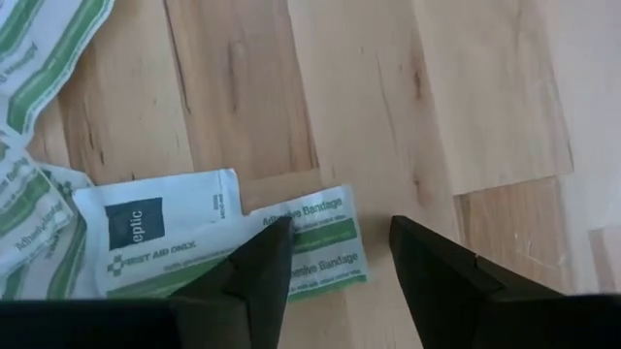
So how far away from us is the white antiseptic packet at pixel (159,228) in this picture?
~98 mm

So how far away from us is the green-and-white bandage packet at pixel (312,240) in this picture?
~101 mm

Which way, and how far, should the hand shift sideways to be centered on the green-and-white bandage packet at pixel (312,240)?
left: 12 mm

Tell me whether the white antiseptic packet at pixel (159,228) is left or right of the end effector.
left

